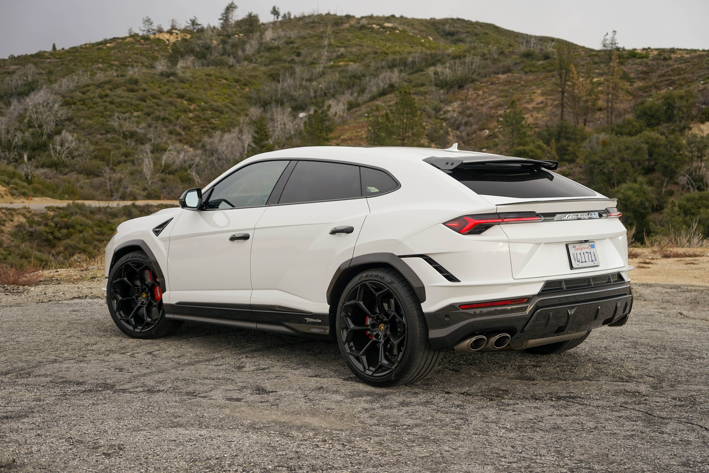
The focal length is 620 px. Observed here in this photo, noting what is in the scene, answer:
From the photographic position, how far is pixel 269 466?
2807 mm

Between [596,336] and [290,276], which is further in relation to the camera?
[596,336]

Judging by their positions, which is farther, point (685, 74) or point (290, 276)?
point (685, 74)

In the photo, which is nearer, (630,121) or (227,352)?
(227,352)

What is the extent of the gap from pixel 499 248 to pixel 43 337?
179 inches

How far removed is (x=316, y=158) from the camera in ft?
16.0

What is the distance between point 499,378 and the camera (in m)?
4.46

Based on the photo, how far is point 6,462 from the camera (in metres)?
2.84

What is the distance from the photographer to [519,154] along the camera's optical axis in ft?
122

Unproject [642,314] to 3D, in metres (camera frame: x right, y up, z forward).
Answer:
(3.41, -0.93, 7.35)

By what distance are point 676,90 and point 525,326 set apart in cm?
4085

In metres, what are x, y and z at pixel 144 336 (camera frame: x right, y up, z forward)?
(-1.99, -0.94, 5.90)

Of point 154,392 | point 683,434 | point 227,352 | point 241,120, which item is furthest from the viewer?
point 241,120

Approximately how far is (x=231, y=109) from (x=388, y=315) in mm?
64190

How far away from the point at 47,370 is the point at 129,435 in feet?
6.16

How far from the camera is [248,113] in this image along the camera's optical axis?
215 feet

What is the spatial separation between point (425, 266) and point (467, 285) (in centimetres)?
29

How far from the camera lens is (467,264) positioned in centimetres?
371

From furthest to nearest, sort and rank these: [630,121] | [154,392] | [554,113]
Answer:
[554,113], [630,121], [154,392]

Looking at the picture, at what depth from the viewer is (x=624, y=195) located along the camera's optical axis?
28.4 meters

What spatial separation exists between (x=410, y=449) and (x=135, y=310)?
3.78 m

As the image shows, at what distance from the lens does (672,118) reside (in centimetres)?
3700

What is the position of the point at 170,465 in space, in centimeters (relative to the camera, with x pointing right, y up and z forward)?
(-83, -103, 281)
